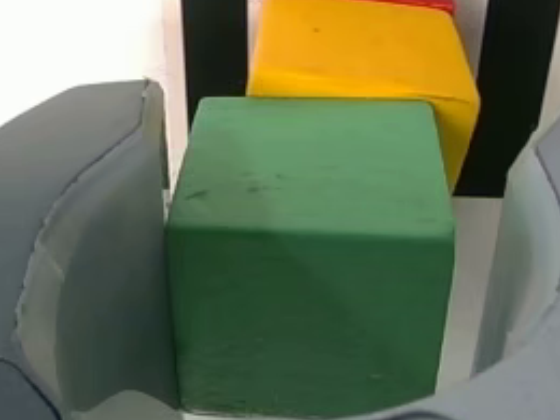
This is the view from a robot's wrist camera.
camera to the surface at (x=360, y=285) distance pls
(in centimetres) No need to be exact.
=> 12 cm
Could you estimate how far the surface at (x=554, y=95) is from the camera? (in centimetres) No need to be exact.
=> 24 cm
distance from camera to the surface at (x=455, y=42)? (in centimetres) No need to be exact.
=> 17 cm
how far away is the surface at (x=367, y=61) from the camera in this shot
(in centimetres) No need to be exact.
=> 16 cm
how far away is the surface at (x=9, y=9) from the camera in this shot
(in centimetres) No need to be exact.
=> 23 cm
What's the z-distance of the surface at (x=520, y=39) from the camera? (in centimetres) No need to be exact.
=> 23 cm
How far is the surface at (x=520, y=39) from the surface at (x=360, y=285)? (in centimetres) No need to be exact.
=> 13 cm
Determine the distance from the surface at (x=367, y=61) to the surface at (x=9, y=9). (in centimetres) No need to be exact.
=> 12 cm
